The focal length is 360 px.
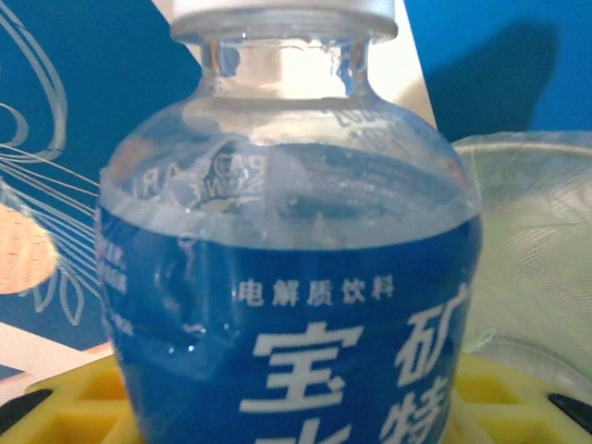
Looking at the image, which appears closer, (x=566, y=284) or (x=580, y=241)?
(x=580, y=241)

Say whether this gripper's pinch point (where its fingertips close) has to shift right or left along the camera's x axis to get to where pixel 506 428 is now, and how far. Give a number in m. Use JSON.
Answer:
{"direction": "right", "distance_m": 0.033}

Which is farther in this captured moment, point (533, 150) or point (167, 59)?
point (167, 59)

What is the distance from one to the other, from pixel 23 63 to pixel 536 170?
306mm

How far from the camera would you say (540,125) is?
27.6cm

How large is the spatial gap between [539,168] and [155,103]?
0.781 ft

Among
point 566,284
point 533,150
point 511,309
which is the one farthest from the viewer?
point 511,309

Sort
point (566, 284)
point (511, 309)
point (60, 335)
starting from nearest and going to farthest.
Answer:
point (566, 284) < point (511, 309) < point (60, 335)

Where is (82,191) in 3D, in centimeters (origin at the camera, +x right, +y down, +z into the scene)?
(-17.4, -2.5, 29.7)

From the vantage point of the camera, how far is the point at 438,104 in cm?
25.8

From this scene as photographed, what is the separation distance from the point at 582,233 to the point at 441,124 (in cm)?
11.6

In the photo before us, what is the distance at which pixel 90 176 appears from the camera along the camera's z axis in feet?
0.934

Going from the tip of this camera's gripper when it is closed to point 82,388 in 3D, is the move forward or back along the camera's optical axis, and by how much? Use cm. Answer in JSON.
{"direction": "back", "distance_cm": 3.0}

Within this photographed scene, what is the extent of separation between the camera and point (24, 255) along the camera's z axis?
0.352m

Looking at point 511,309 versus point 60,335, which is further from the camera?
point 60,335

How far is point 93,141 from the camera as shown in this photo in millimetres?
261

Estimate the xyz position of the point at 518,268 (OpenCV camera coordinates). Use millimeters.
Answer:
(166, 35, 267)

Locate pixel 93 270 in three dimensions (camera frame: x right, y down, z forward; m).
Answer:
(-0.210, 0.051, 0.379)

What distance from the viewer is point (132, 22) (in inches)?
8.06

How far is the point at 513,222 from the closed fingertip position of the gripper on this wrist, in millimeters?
205

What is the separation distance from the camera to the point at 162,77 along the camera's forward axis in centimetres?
23.0

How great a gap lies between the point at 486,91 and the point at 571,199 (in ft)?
0.316

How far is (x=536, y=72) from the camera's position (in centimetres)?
24.4

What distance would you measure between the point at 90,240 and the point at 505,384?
361 millimetres

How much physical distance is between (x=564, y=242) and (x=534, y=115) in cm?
10.4

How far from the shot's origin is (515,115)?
10.56 inches

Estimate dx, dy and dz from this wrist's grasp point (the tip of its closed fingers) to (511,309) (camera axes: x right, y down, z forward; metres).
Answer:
(0.182, 0.040, 0.210)
